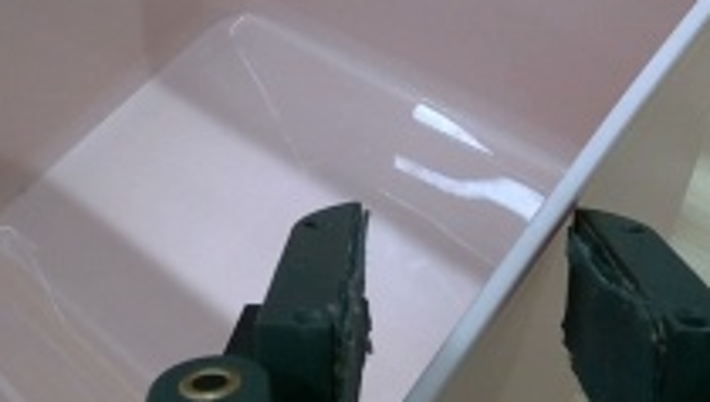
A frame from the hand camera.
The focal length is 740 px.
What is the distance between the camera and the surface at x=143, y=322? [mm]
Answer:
Maybe 246 millimetres.
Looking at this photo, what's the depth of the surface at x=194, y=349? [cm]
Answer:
Estimated at 23.6 centimetres.
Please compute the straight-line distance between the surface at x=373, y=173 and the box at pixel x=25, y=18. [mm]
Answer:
That's roughly 127 millimetres.
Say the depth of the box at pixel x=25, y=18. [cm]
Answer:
Somewhere near 25.2 centimetres.
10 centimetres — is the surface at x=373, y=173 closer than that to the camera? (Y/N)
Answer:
N
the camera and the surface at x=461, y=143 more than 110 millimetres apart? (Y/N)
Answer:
Y
